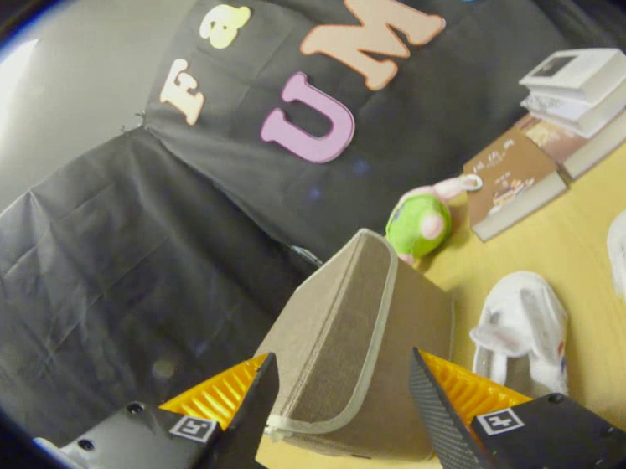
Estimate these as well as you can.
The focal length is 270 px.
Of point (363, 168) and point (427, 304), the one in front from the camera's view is point (427, 304).
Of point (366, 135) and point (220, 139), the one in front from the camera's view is point (366, 135).
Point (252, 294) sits 97.7cm from the camera.
